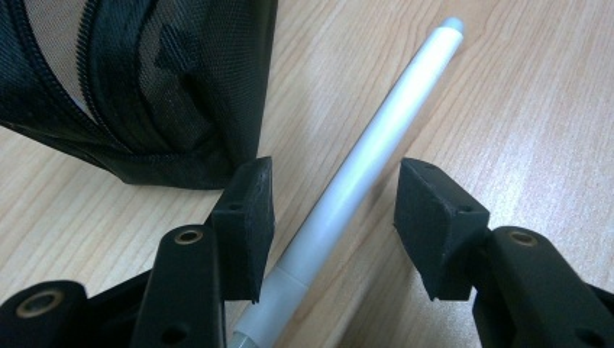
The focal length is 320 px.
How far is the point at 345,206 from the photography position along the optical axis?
0.110 meters

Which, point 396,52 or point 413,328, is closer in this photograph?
point 413,328

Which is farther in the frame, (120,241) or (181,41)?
(120,241)

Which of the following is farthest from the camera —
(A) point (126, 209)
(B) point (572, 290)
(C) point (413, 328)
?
(A) point (126, 209)

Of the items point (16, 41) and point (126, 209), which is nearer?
point (16, 41)

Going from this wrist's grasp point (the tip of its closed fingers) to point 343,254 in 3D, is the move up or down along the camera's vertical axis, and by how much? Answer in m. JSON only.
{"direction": "down", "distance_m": 0.020}

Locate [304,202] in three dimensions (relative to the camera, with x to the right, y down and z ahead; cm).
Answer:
(-0.1, 1.0, 11.6)

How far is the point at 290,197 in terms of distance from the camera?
11.7 cm

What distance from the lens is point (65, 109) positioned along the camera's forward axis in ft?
0.243

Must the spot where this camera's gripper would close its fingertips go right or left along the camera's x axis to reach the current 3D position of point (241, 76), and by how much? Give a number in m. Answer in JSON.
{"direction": "left", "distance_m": 0.029}

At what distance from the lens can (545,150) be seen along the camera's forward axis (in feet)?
0.376

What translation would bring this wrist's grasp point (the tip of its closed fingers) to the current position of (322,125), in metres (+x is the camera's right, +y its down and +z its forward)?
(-0.003, -0.027, 0.014)

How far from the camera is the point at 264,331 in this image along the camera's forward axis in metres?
0.091

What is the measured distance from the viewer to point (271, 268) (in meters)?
0.109

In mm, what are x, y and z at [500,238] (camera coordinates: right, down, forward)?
(40, 13, 65)

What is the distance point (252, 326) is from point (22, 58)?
8.6 centimetres

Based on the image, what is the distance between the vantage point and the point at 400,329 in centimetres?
9.9

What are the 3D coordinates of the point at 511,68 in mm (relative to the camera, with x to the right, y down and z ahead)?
(84, -43, 128)

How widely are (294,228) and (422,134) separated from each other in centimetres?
6.1

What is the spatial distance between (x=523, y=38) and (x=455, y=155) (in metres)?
0.065

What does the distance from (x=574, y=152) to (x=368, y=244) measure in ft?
0.270

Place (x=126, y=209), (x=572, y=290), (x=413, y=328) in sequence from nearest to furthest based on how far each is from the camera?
1. (x=572, y=290)
2. (x=413, y=328)
3. (x=126, y=209)

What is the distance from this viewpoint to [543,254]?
0.061m

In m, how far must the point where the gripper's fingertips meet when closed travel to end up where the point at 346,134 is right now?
0.027

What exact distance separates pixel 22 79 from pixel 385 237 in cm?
10.8

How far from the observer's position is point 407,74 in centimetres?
12.5

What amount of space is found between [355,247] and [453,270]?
40 millimetres
